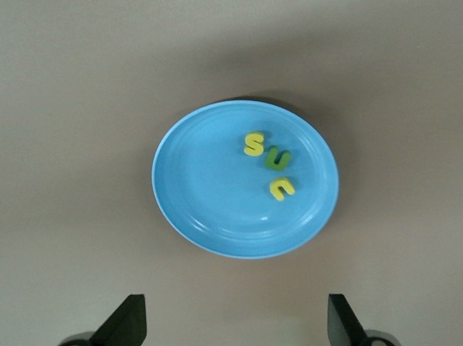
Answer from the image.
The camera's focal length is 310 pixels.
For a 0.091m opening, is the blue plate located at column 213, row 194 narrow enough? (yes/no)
No.
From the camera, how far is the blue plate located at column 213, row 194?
I'd estimate 0.349m.
